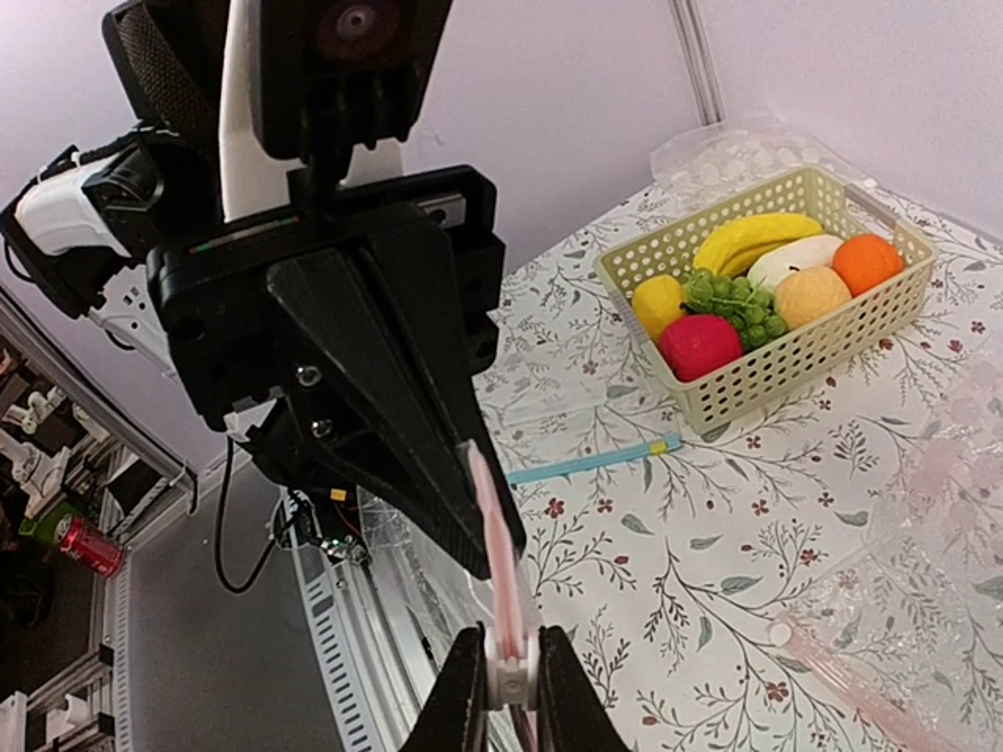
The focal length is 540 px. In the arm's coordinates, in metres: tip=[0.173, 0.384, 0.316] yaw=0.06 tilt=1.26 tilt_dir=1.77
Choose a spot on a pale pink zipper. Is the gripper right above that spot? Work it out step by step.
Pale pink zipper: at (494, 525)
Going straight down, the gripper lands at: (510, 646)
Error right in the image ~ 0.002 m
Error up in the image ~ 0.021 m
Image right, in the arm's axes = (cos(yaw), sin(yaw)) = (cos(0.06), sin(0.06)) = (0.998, 0.060)
Image up, in the arm's axes = (-sin(yaw), cos(yaw)) = (-0.060, 0.998)
Move = error right * image right + error up * image up = 0.002 * (0.998, 0.060) + 0.021 * (-0.060, 0.998) = (0.001, 0.021) m
Target = tip + move = (0.173, 0.384) + (0.001, 0.021) = (0.174, 0.405) m
Distance to move = sqrt(0.001**2 + 0.021**2) = 0.021 m
Lined up (within 0.02 m)? 0.021 >= 0.02, so no
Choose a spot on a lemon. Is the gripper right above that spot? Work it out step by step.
Lemon: at (659, 298)
Going straight down, the gripper lands at: (510, 646)
Error right in the image ~ 0.059 m
Error up in the image ~ 0.369 m
Image right, in the arm's axes = (cos(yaw), sin(yaw)) = (cos(0.06), sin(0.06)) = (0.998, 0.060)
Image up, in the arm's axes = (-sin(yaw), cos(yaw)) = (-0.060, 0.998)
Move = error right * image right + error up * image up = 0.059 * (0.998, 0.060) + 0.369 * (-0.060, 0.998) = (0.037, 0.372) m
Target = tip + move = (0.173, 0.384) + (0.037, 0.372) = (0.210, 0.756) m
Distance to move = sqrt(0.037**2 + 0.372**2) = 0.374 m
Lined up (within 0.02 m)? 0.374 >= 0.02, so no
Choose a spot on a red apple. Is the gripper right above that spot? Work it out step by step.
Red apple: at (701, 345)
Going straight down, the gripper lands at: (510, 646)
Error right in the image ~ 0.078 m
Error up in the image ~ 0.285 m
Image right, in the arm's axes = (cos(yaw), sin(yaw)) = (cos(0.06), sin(0.06)) = (0.998, 0.060)
Image up, in the arm's axes = (-sin(yaw), cos(yaw)) = (-0.060, 0.998)
Move = error right * image right + error up * image up = 0.078 * (0.998, 0.060) + 0.285 * (-0.060, 0.998) = (0.061, 0.289) m
Target = tip + move = (0.173, 0.384) + (0.061, 0.289) = (0.234, 0.673) m
Distance to move = sqrt(0.061**2 + 0.289**2) = 0.295 m
Lined up (within 0.02 m)? 0.295 >= 0.02, so no
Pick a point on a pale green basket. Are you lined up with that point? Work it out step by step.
Pale green basket: at (792, 373)
Going straight down, the gripper lands at: (510, 646)
Error right in the image ~ 0.151 m
Error up in the image ~ 0.263 m
Image right, in the arm's axes = (cos(yaw), sin(yaw)) = (cos(0.06), sin(0.06)) = (0.998, 0.060)
Image up, in the arm's axes = (-sin(yaw), cos(yaw)) = (-0.060, 0.998)
Move = error right * image right + error up * image up = 0.151 * (0.998, 0.060) + 0.263 * (-0.060, 0.998) = (0.135, 0.272) m
Target = tip + move = (0.173, 0.384) + (0.135, 0.272) = (0.308, 0.656) m
Distance to move = sqrt(0.135**2 + 0.272**2) = 0.304 m
Lined up (within 0.02 m)? 0.304 >= 0.02, so no
